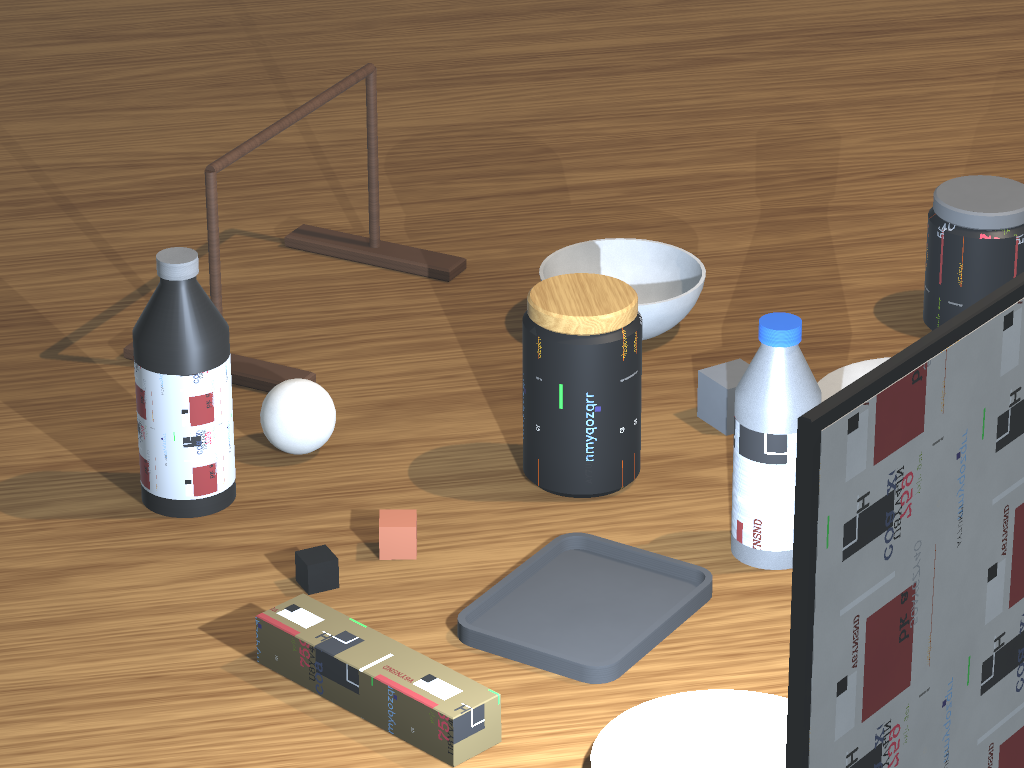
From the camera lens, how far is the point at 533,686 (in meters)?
2.366

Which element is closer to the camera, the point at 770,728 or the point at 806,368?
the point at 770,728

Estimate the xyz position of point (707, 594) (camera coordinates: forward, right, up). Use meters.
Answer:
(2.465, 0.136, -0.146)

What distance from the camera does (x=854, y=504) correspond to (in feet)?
5.778

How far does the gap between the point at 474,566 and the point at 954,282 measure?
0.529 meters

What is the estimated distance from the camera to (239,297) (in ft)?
9.615

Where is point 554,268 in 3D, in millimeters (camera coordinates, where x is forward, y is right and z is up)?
(2885, 35, 94)

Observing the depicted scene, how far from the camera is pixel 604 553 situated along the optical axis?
2522 millimetres

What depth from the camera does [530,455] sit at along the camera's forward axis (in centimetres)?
261.1

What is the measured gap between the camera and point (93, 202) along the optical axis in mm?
3113

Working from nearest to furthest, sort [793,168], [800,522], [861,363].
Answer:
[800,522] < [861,363] < [793,168]

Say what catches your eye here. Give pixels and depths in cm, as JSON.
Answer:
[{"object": "bottle", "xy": [769, 444], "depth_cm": 246.6}]

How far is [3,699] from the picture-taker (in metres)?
2.354

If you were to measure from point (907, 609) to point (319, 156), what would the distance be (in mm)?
1455

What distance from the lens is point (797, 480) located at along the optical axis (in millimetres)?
1723

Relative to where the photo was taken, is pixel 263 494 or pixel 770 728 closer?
pixel 770 728

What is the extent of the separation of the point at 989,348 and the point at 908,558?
0.384 feet

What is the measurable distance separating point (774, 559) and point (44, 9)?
1.338 meters
